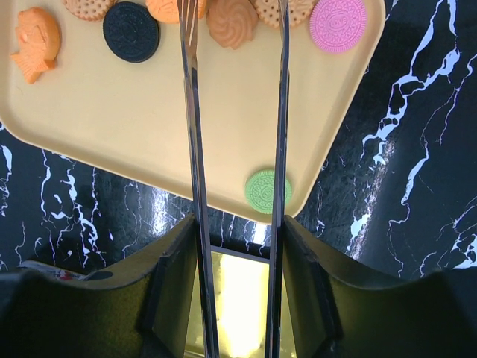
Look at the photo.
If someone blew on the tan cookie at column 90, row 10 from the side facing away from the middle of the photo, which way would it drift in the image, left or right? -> Right.
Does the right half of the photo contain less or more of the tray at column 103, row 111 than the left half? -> Less.
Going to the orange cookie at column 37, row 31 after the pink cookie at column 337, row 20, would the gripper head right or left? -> Left.
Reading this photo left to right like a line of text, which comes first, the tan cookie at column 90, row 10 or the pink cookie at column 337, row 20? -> The tan cookie.
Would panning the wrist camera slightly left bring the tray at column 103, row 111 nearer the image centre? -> Yes.
